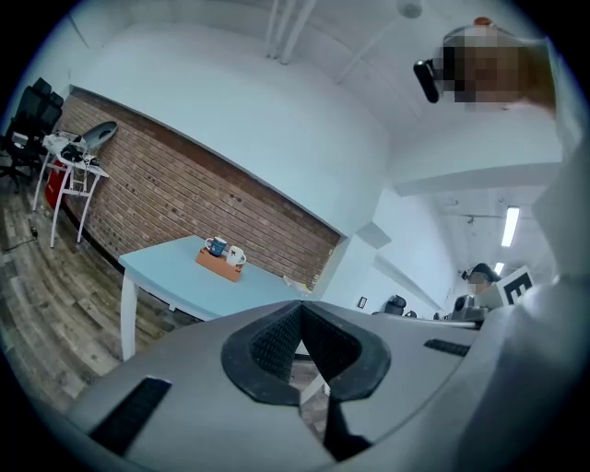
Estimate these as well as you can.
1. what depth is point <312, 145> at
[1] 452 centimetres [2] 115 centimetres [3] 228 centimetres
[2]
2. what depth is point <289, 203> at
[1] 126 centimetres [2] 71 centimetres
[1]
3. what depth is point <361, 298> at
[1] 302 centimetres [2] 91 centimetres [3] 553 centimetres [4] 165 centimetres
[4]
